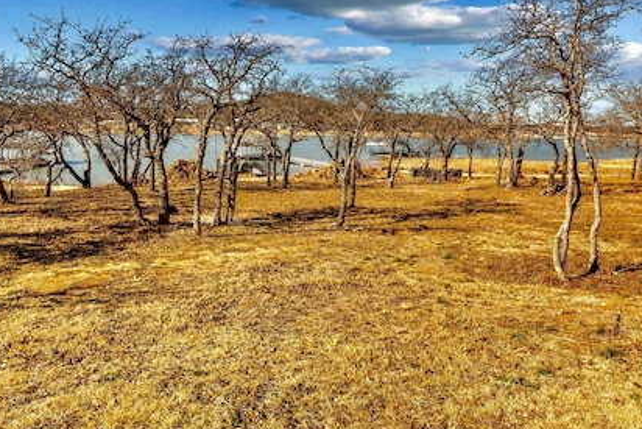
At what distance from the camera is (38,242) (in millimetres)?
19268

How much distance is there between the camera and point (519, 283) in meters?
16.9

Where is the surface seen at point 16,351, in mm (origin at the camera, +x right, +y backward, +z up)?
(-6542, -10142, -2951)

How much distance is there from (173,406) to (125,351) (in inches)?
104

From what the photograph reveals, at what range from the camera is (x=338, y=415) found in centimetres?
862

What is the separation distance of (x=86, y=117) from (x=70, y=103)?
340 centimetres

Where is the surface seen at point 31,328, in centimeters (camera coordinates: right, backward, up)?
(-695, -1136, -274)

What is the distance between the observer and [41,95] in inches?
1130

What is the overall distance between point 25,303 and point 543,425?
12.4 meters

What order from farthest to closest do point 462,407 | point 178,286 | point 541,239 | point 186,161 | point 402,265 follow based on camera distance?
1. point 186,161
2. point 541,239
3. point 402,265
4. point 178,286
5. point 462,407

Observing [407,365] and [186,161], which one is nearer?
[407,365]

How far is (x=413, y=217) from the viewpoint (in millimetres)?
29782

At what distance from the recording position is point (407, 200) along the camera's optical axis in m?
38.3

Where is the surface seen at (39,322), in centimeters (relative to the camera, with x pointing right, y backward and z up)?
(-700, -1176, -268)

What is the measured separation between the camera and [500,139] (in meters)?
45.1

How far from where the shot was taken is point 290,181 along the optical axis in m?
53.2

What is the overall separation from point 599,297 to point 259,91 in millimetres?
14241

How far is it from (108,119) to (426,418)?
65.1 feet

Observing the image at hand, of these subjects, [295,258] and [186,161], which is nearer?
[295,258]

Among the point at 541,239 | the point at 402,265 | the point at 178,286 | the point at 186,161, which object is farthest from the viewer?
the point at 186,161

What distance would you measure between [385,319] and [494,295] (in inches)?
164

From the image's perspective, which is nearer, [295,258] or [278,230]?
[295,258]

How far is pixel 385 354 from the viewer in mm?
10961
